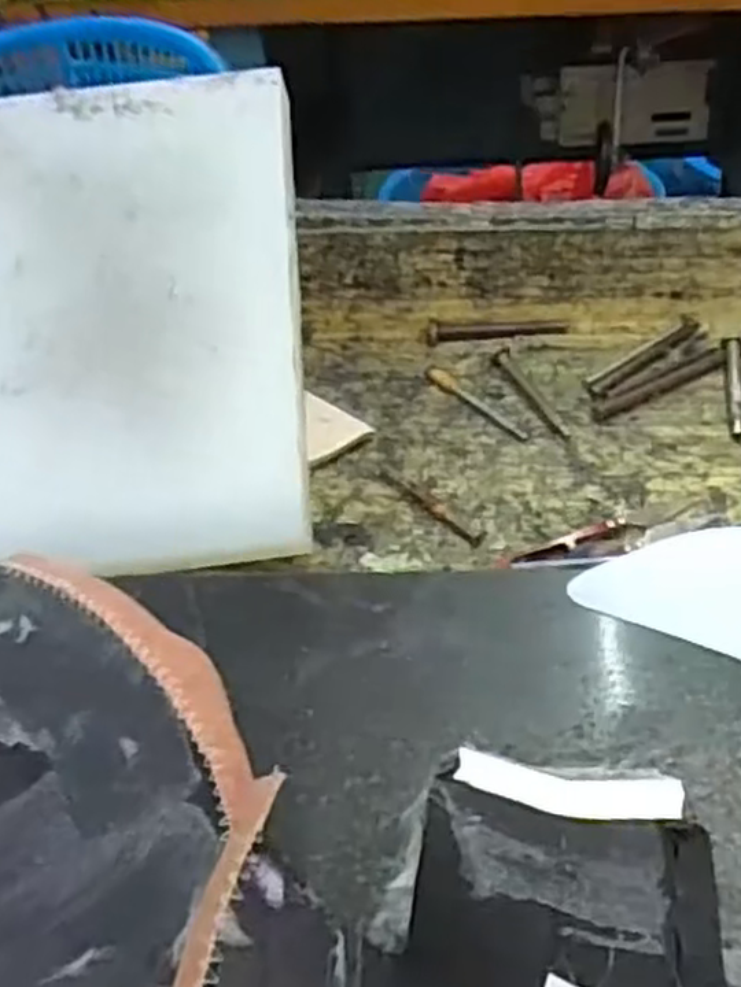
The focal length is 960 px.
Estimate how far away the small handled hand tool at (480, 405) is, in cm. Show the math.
Opposite edges: (426, 369), (529, 438)
Actual size across the view ≈ 7.0 cm
Apparent size = √((529 − 426)² + (438 − 369)²) = 124 px
Depth = focal length × actual size / apparent size = 960 × 7.0 / 124 = 54.2 cm
